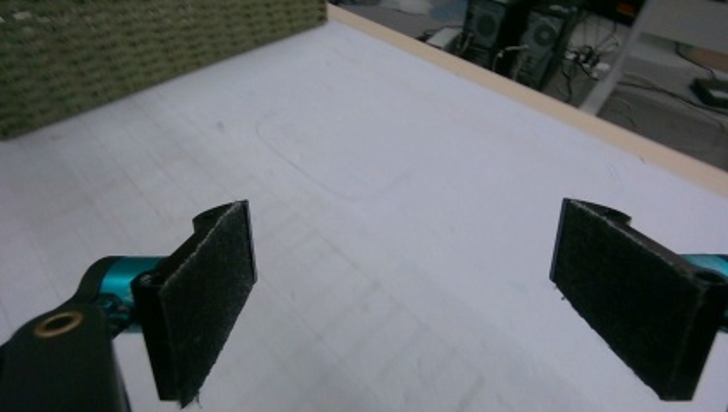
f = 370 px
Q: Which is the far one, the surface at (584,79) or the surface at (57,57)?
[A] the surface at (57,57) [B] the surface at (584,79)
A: B
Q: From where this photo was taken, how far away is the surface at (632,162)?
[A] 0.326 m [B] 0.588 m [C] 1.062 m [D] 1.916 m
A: A
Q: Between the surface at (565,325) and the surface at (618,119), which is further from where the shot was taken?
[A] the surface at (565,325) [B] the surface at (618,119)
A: B
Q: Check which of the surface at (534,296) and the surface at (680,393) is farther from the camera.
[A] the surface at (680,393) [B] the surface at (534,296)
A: B
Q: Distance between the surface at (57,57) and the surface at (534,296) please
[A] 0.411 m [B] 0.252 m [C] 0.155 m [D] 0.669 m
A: A
